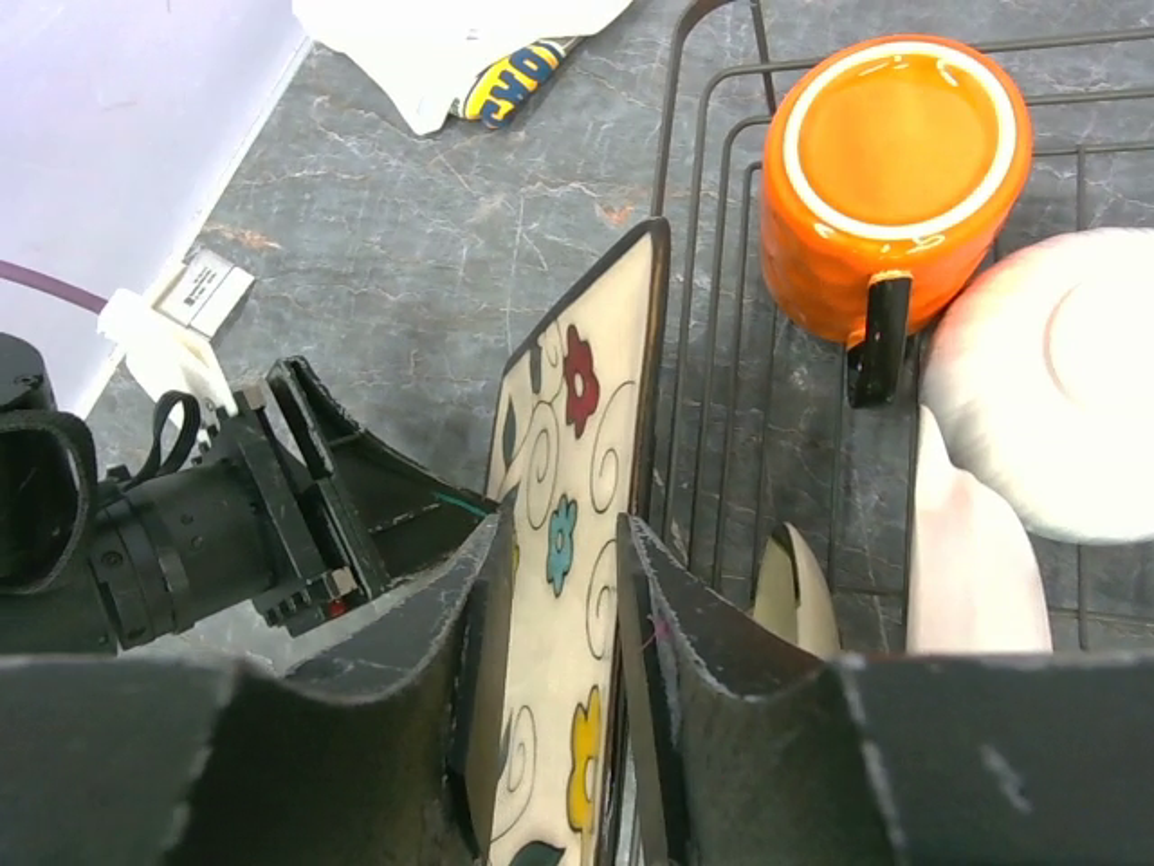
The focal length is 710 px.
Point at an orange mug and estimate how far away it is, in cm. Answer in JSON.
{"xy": [898, 148], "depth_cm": 22.8}
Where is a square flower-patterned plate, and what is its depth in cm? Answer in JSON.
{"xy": [579, 383], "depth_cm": 24.9}
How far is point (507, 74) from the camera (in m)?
0.388
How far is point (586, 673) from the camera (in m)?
0.207
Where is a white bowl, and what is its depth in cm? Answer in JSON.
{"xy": [1035, 386], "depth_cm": 23.4}
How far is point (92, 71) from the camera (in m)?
0.433
